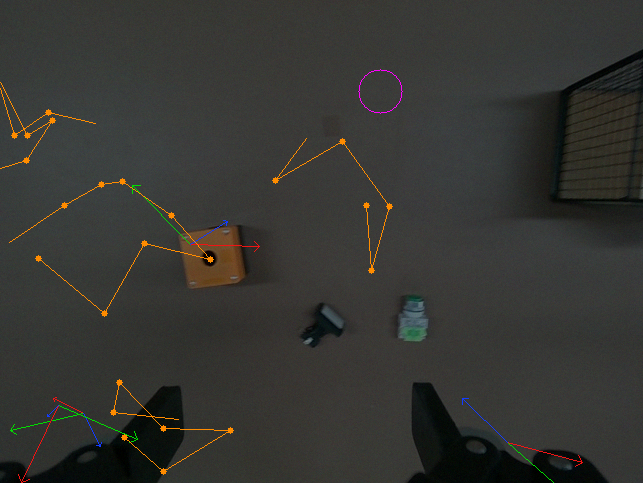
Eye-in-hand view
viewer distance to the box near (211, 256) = 52.8 cm
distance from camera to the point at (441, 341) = 59.3 cm
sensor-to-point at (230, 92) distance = 55.8 cm
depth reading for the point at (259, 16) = 54.4 cm
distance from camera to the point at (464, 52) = 54.0 cm
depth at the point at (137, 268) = 59.5 cm
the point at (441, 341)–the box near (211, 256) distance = 36.3 cm
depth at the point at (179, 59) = 55.5 cm
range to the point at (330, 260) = 58.3 cm
